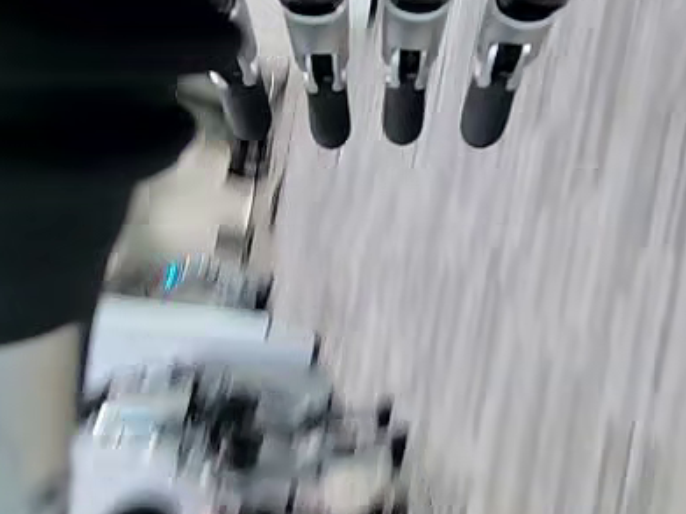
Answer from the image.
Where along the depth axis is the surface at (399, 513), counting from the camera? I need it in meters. 1.572
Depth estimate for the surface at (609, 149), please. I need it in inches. 37.5
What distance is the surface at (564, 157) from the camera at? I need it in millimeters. 1051
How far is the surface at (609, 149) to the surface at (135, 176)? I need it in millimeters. 1024
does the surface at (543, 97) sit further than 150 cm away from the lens No
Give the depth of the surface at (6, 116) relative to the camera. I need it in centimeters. 5.6
